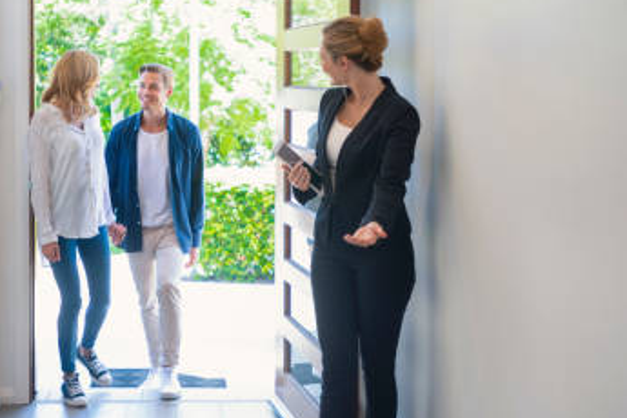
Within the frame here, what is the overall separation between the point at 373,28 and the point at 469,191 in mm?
662

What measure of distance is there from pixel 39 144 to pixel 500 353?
8.85ft

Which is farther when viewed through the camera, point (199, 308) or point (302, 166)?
point (199, 308)

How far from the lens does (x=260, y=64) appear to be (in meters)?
9.91

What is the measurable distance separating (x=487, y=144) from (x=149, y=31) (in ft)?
24.5

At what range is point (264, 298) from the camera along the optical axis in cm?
789

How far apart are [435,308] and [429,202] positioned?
33 cm

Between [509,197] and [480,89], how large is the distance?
0.41 m

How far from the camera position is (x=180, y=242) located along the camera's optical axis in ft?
16.6

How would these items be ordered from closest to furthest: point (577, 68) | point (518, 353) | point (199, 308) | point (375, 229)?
point (577, 68), point (518, 353), point (375, 229), point (199, 308)

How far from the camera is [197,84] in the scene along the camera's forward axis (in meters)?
9.62

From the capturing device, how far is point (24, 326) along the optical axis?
4978mm

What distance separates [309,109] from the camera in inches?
169

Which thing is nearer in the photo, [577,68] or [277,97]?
[577,68]

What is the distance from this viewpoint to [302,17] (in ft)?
15.1

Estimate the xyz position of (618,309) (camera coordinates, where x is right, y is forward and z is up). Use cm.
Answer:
(52, 189, -17)

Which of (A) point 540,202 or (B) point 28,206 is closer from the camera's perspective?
(A) point 540,202

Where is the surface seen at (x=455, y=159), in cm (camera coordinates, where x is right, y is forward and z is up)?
(40, 318, 14)

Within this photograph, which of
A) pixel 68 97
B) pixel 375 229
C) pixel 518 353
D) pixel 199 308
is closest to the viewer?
pixel 518 353

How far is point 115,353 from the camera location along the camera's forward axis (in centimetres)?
604

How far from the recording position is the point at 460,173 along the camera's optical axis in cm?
311

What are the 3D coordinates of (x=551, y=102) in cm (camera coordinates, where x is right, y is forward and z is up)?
(49, 228, 22)

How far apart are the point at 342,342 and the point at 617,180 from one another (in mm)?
1655
